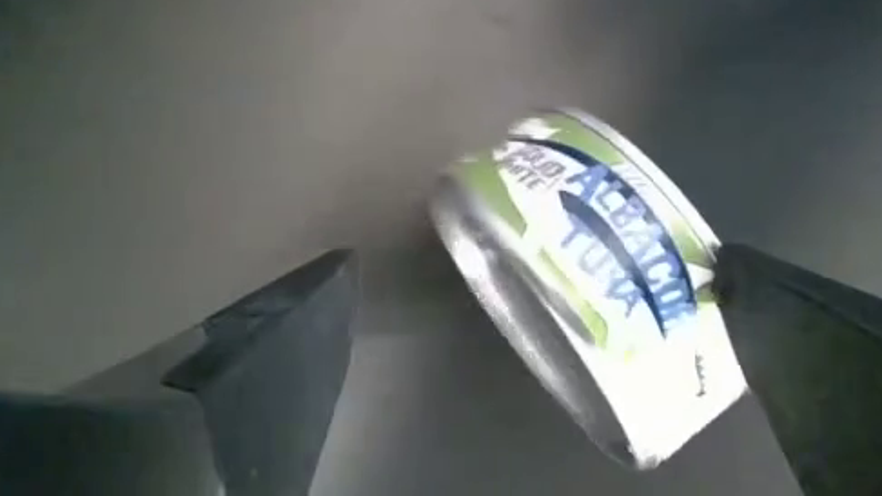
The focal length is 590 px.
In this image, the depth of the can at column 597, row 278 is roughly 10.5cm.
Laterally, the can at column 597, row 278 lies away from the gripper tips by 0.9cm to the right.
